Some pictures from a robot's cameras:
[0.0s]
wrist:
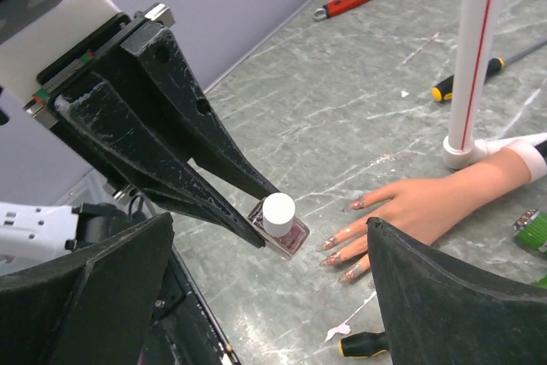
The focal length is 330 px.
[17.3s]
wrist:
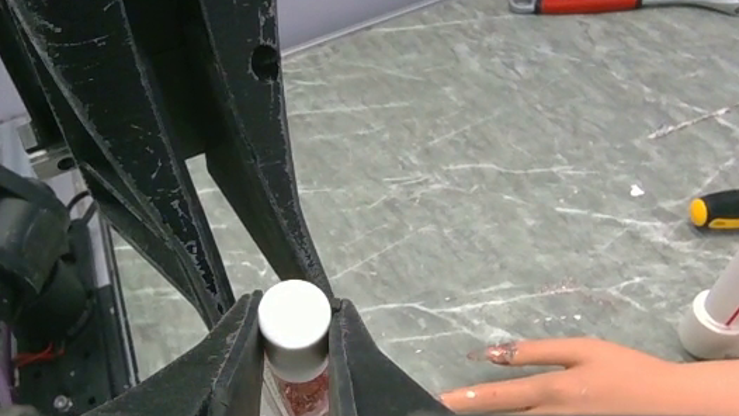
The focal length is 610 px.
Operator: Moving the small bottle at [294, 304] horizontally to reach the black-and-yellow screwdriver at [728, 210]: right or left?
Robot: right
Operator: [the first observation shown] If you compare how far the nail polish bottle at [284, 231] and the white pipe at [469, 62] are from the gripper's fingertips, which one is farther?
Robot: white pipe
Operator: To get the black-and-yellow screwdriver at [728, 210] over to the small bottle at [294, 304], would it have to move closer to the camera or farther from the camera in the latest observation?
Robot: closer
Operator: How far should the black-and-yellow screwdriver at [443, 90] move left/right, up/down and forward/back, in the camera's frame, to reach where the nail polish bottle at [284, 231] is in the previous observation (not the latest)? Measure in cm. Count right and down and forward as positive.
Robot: (-22.8, 15.3, -29.3)
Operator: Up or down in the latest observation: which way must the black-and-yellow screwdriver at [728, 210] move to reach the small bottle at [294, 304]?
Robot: down
